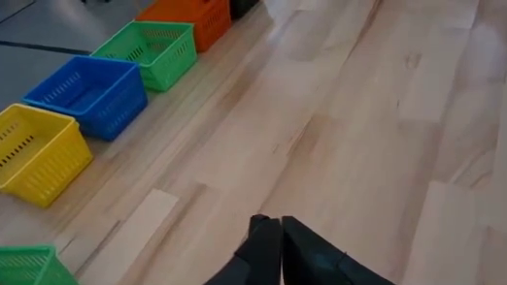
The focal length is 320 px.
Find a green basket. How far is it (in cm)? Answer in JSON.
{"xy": [153, 44], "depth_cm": 59.5}
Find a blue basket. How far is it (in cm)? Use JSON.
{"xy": [104, 97], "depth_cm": 41.9}
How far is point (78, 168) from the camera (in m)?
0.419
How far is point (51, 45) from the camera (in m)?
2.658
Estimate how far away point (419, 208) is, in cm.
29.6
